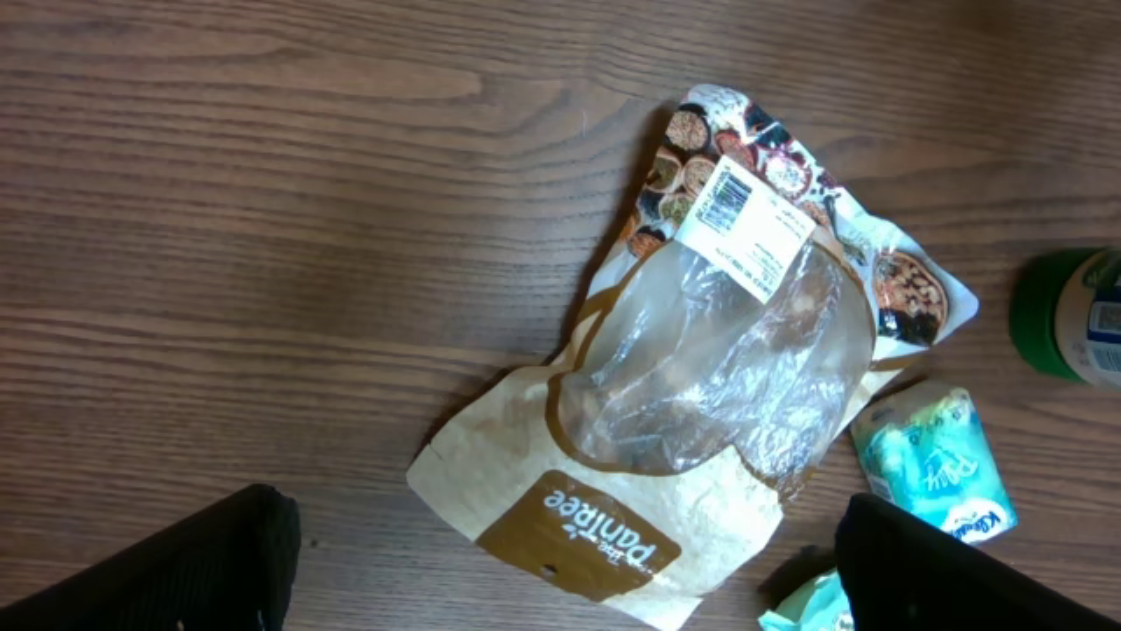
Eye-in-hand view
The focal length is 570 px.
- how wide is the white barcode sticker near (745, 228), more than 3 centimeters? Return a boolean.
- true
